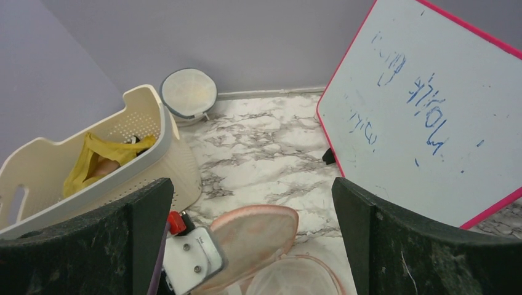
<question>left or right to line up w/ the whiteboard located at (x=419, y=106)?</question>
<answer>right</answer>
<question>What's the range from the camera to the whiteboard in inches?</question>
<answer>approx. 14.5 inches</answer>
